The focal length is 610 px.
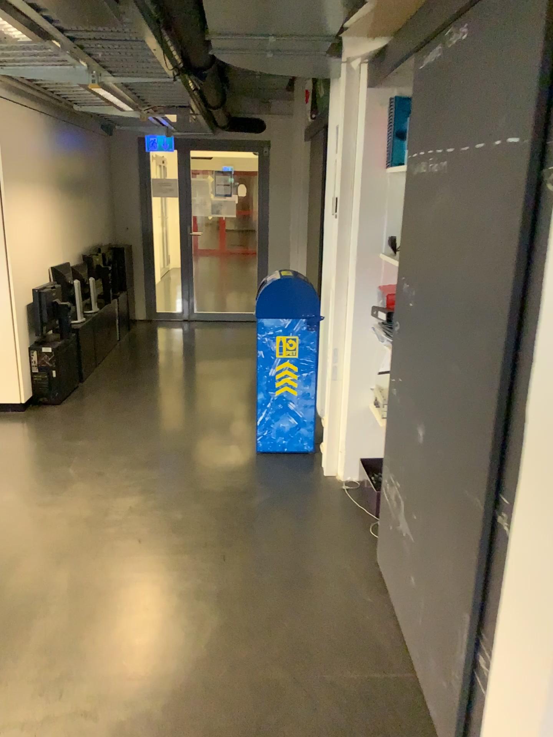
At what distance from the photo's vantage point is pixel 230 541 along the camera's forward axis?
110 inches

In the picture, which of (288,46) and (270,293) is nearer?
(288,46)

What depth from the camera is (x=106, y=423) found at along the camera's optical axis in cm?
411

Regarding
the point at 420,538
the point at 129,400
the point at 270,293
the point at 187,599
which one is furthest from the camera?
the point at 129,400

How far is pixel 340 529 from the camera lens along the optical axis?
9.52 feet

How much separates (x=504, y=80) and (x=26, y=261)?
3.71 metres

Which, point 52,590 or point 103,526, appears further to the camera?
point 103,526

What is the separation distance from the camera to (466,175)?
62.3 inches

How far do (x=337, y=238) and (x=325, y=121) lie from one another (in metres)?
0.95

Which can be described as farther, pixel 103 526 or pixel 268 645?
pixel 103 526

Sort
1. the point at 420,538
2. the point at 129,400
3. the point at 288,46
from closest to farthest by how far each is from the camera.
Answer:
the point at 420,538 → the point at 288,46 → the point at 129,400

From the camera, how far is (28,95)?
411 cm

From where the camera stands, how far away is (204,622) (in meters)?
2.26

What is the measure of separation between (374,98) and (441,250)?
4.76 feet

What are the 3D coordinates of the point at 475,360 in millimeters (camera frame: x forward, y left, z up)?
(1521, -497, 1)

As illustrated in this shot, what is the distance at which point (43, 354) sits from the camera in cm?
432

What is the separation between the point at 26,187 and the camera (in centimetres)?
422

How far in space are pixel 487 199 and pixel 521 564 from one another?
0.82m

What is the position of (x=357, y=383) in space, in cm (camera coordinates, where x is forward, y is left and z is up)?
(326, -44, -12)

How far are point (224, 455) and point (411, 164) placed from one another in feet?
7.10

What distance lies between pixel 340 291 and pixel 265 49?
3.98 feet

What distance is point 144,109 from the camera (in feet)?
14.6

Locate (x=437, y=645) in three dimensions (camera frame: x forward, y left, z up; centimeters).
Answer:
(178, -47, -83)
